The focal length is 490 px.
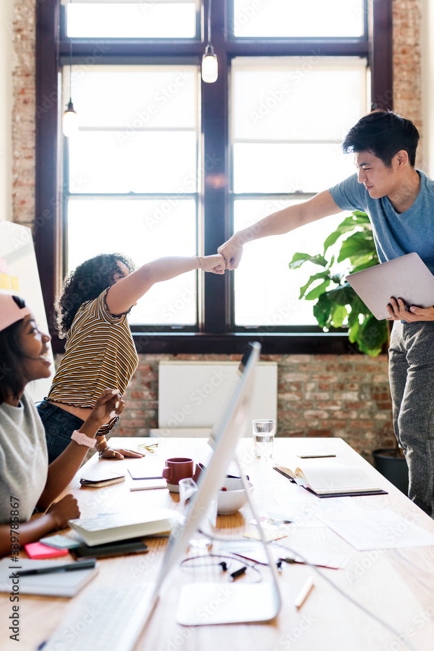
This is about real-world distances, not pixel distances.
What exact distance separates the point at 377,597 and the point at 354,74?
3507 mm

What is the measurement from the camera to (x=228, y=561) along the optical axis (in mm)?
817

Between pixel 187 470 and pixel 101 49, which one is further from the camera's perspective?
pixel 101 49

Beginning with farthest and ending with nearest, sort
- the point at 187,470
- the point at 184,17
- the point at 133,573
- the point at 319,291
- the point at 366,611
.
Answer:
the point at 184,17, the point at 319,291, the point at 187,470, the point at 133,573, the point at 366,611

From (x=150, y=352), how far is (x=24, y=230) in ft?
3.69

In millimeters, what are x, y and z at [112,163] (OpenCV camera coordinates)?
(-718, -1119, 3396)

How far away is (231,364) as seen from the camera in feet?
10.5

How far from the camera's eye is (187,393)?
319cm

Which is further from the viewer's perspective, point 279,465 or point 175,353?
point 175,353

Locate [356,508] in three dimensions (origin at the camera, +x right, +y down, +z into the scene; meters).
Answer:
(0.30, 0.39, 1.05)

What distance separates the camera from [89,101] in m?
3.39

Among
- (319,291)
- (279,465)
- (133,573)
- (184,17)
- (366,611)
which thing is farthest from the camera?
(184,17)

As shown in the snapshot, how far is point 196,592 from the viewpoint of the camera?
28.2 inches

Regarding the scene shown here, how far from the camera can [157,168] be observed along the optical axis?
134 inches

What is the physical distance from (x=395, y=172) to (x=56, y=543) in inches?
58.3

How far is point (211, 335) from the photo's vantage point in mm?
3285

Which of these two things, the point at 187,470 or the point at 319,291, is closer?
the point at 187,470

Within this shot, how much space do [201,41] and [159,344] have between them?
81.5 inches

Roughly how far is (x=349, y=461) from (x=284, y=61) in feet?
9.66

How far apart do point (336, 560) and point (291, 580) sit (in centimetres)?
10

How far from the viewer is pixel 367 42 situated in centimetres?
334

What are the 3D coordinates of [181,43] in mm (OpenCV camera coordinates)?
(-237, -1905, 3328)

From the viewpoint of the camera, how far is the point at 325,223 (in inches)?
133
